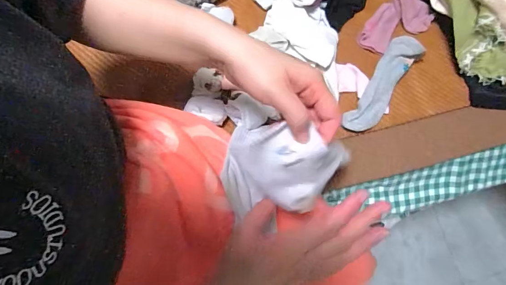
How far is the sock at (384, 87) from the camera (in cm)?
55.3
